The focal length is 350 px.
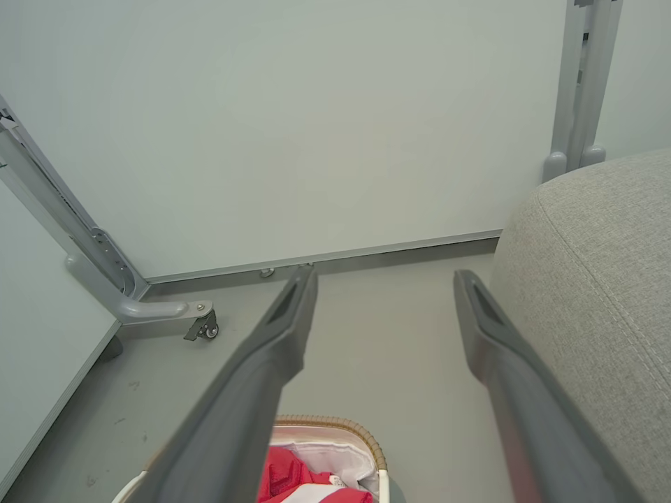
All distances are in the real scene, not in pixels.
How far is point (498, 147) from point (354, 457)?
1.780 feet

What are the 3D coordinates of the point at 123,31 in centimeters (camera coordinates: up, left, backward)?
(33.9, 32.5, -54.3)

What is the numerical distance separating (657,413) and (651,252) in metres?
0.118

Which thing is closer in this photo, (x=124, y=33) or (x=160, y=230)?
(x=124, y=33)

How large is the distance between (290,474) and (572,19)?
72.7 cm

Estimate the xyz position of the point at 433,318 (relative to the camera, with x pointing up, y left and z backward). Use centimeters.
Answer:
(-13.2, -19.2, -65.3)

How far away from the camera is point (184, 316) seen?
74.8 cm

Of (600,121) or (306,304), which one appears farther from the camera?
(600,121)

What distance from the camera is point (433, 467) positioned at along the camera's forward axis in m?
0.460

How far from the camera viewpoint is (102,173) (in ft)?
2.321

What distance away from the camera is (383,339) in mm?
652

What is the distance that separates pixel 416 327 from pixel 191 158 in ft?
1.745

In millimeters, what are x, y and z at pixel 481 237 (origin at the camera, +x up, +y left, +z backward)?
(30, -314, -706)

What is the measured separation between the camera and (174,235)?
2.590 feet

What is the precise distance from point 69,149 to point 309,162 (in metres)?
0.457

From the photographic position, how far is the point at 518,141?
575mm

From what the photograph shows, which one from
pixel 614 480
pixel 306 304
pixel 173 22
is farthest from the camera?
pixel 173 22

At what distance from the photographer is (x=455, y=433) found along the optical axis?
1.589 feet

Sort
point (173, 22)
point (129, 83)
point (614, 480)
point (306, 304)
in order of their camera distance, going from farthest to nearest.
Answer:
point (129, 83)
point (173, 22)
point (306, 304)
point (614, 480)

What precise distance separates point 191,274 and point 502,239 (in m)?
0.721

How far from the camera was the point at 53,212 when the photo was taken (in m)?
0.672

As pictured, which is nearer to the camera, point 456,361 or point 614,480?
point 614,480

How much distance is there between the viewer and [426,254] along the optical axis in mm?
805
